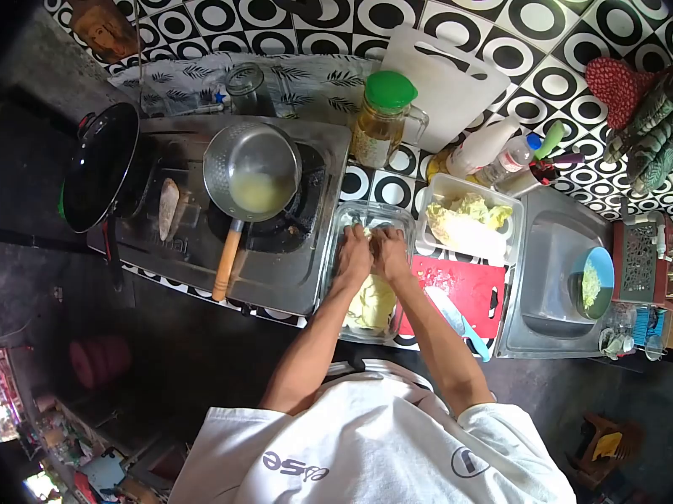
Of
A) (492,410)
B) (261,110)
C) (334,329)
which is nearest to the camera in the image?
(492,410)

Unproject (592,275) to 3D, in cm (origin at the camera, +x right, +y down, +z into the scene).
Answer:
(73.4, 6.8, 46.7)

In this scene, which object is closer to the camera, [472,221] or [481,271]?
[472,221]

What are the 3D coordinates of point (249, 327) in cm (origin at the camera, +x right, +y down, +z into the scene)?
(-49.3, 42.6, 136.3)

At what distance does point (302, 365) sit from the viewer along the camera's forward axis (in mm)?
347

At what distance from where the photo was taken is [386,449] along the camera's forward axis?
23.3cm

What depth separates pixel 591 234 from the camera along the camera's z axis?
0.528m

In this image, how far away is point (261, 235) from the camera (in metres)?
0.468

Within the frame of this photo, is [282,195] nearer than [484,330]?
Yes

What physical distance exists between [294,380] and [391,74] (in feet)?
1.626

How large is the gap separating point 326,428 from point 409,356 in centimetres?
35.1

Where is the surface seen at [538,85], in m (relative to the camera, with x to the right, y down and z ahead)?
(0.341, -0.290, 0.271)

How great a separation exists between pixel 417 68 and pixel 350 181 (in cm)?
31.9

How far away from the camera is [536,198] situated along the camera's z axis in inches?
22.07

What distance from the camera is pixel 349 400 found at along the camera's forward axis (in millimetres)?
336

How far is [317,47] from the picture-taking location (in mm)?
356

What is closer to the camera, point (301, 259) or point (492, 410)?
point (492, 410)

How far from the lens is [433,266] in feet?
1.858

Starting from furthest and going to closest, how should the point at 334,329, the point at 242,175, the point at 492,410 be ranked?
the point at 242,175 > the point at 334,329 > the point at 492,410

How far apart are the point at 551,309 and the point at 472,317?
254mm

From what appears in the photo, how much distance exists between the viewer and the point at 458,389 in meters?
0.308

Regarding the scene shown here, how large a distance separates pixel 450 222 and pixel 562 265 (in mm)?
442

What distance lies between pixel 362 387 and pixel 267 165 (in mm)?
410
